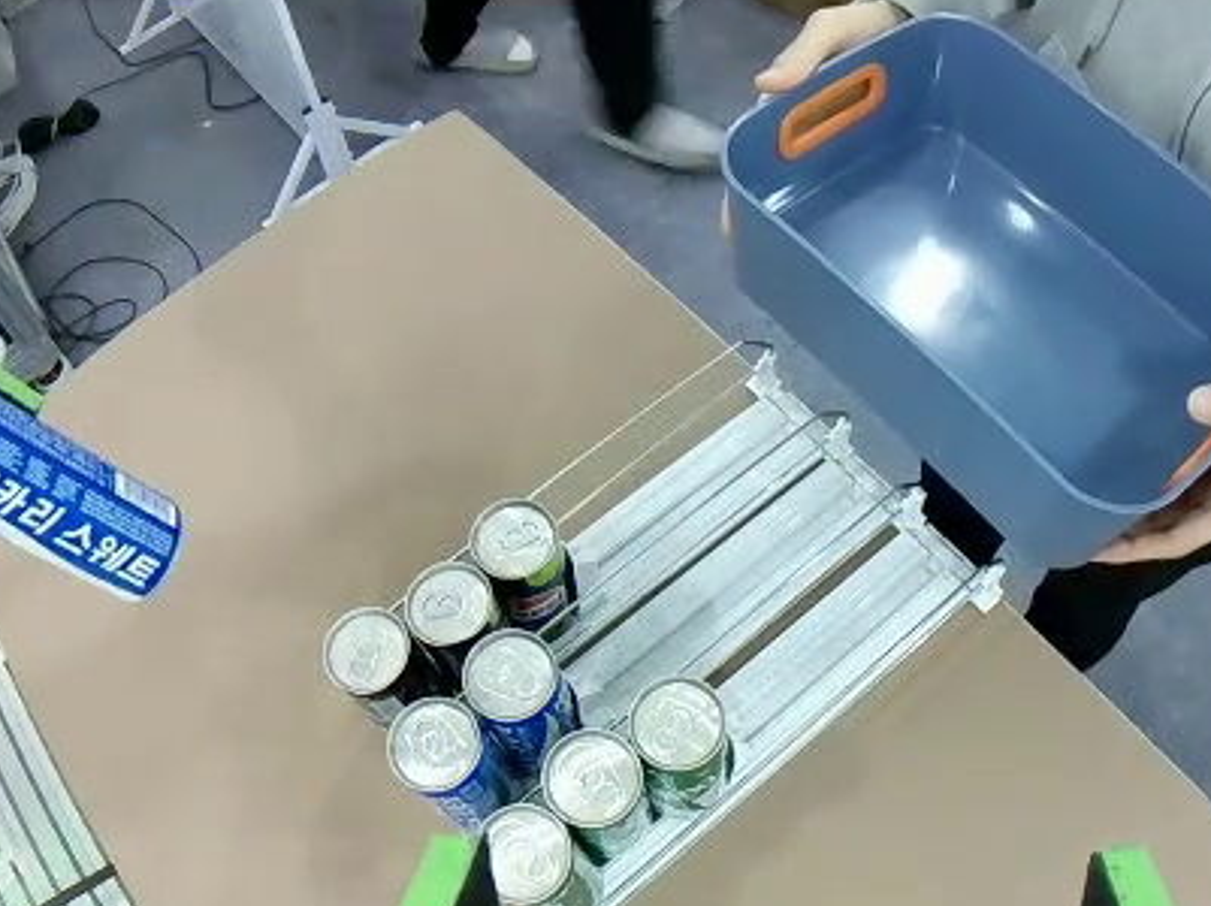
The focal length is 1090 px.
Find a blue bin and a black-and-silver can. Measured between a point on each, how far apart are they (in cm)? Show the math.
Blue bin: pixel (1004, 267), depth ≈ 60.4 cm
Black-and-silver can: pixel (684, 741), depth ≈ 55.5 cm
Gap in the image plane ≈ 31.9 cm
Depth gap = 60.4 − 55.5 = 4.9 cm
Total distance = √(gap in the image plane² + depth gap²) = √(31.9² + 4.9²) = 32.3 cm
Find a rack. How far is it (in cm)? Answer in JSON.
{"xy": [756, 566], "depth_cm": 74.2}
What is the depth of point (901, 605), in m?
0.734
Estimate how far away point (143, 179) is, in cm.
200.8
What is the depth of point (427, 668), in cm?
61.4
